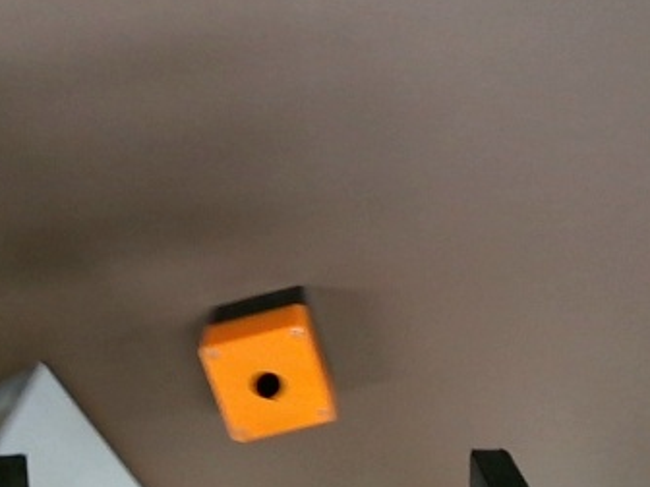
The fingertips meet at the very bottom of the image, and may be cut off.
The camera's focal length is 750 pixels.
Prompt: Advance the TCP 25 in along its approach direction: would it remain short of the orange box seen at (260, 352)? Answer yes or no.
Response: no

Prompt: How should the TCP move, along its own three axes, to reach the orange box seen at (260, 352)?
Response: left 0.5 in, down 3.5 in, forward 13.2 in

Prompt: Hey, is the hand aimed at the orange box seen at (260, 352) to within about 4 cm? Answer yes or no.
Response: no

